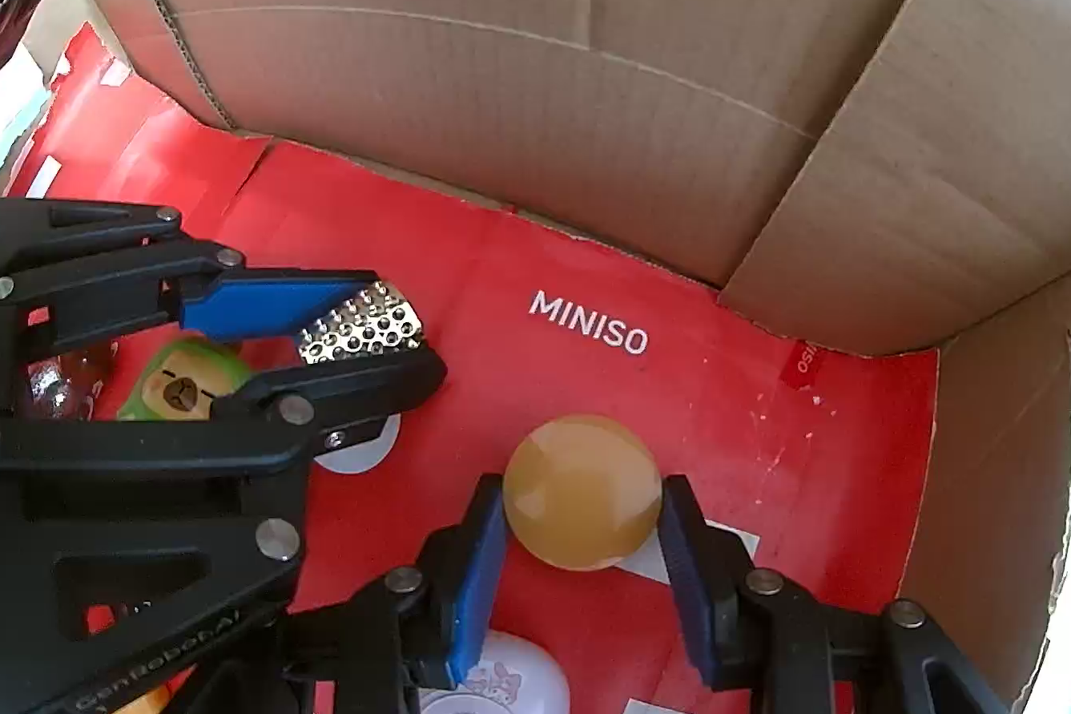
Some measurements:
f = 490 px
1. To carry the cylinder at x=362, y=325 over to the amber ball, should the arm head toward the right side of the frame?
yes
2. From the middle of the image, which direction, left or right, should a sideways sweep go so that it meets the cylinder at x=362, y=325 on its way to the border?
left
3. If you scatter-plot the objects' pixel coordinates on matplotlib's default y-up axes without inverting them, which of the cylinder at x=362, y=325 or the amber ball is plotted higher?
the amber ball
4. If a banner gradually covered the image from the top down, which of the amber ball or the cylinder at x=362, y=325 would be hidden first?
the cylinder
